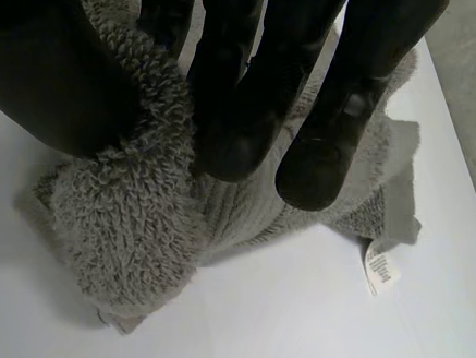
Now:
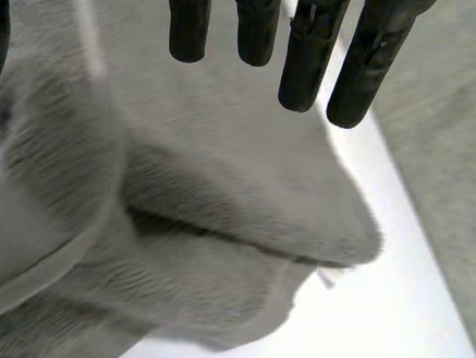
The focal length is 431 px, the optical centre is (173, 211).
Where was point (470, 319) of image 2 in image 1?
out of view
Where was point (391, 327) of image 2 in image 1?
[434, 271]
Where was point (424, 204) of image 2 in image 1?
[475, 149]
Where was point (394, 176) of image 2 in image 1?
[446, 116]
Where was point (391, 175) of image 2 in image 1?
[443, 115]
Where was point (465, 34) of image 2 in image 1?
out of view
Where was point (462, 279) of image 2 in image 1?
out of view
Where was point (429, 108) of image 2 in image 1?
out of view
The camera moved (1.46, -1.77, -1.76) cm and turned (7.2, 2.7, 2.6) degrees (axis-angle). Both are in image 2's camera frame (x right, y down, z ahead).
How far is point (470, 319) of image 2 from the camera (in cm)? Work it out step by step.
Match in image 1: out of view, so can't triangulate
Estimated depth ≈ 57.1 cm
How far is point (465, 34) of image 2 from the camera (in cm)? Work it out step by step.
Match in image 1: out of view, so can't triangulate
Estimated depth ≈ 58.2 cm
